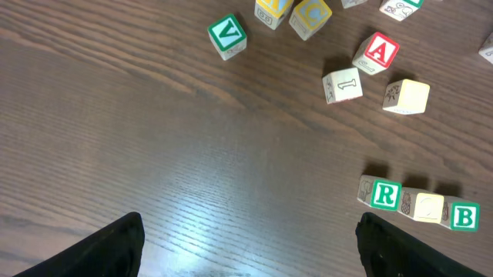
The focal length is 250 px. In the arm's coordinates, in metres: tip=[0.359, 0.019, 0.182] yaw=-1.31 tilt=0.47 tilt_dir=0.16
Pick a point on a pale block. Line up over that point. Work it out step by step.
Pale block: pixel (343, 85)
Spot straight below the gripper: (239, 169)
Gap right in the picture ≈ 0.105 m
Gap up in the picture ≈ 0.090 m
Picture right, in the arm's axes = (cos(yaw), sin(yaw)) = (cos(-1.31), sin(-1.31)) = (0.258, -0.966)
Picture up, in the arm's axes = (-sin(yaw), cos(yaw)) = (0.966, 0.258)
Move = gap right × picture right + gap up × picture up = 0.105 × (0.258, -0.966) + 0.090 × (0.966, 0.258) = (0.114, -0.078) m
Goal = tip + move = (0.359, 0.019) + (0.114, -0.078) = (0.473, -0.059) m
Distance to move = √(0.114² + (-0.078)²) = 0.138 m
Lined up to begin with (within 0.02 m)? 0.138 ≥ 0.02, so no
